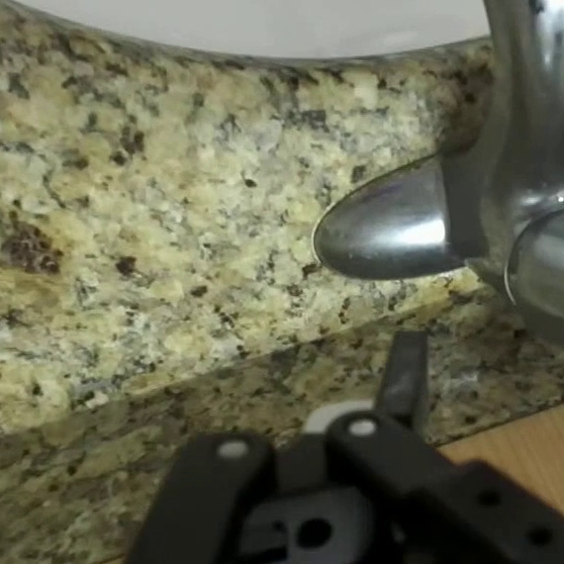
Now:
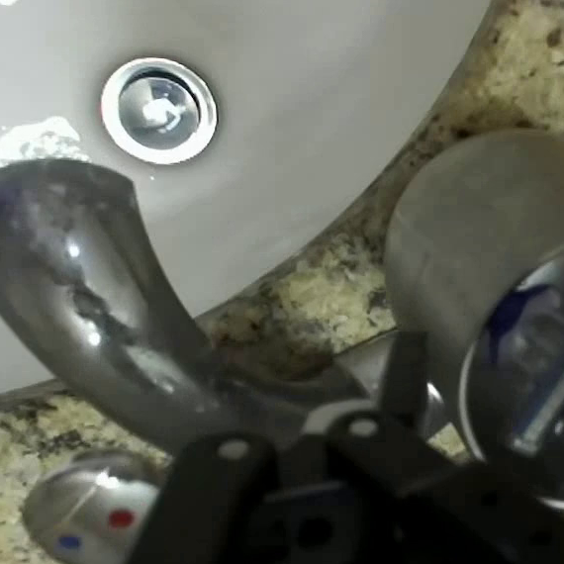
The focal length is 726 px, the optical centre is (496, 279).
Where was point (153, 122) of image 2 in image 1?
out of view
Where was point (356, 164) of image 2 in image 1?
out of view
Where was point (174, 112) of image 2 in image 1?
out of view
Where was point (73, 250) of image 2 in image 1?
out of view
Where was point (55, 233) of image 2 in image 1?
out of view
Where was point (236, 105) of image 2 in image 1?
out of view
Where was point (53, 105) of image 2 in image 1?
out of view
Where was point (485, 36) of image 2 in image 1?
out of view
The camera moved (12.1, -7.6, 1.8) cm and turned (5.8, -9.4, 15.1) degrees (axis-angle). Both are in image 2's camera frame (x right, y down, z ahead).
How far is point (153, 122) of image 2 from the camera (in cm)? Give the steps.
Same point in image 1: out of view, so can't triangulate
Estimated depth ≈ 36.9 cm
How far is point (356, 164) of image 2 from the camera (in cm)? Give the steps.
Same point in image 1: out of view, so can't triangulate
Estimated depth ≈ 38.6 cm
